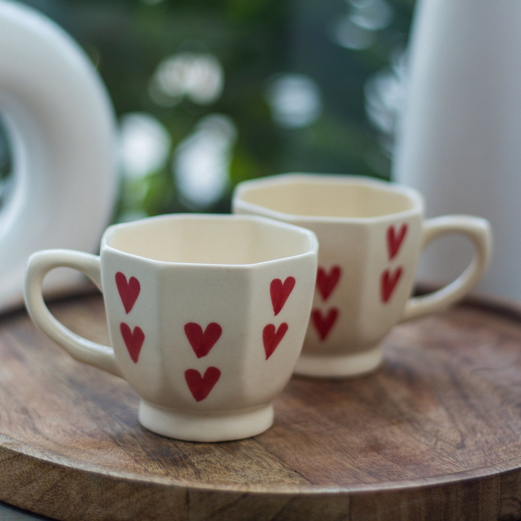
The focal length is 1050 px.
For a two-finger grasp, how wide is the mug handle @ [48, 318]?

3.0 centimeters

Along whichever side is longest, how long is the mug handle @ [48, 318]?

5.7 centimeters

How big is the mug rim @ [211, 217] along its longest side?

9.2 centimeters

What's the biggest dimension of the mug base @ [206, 423]?

5.4 centimeters

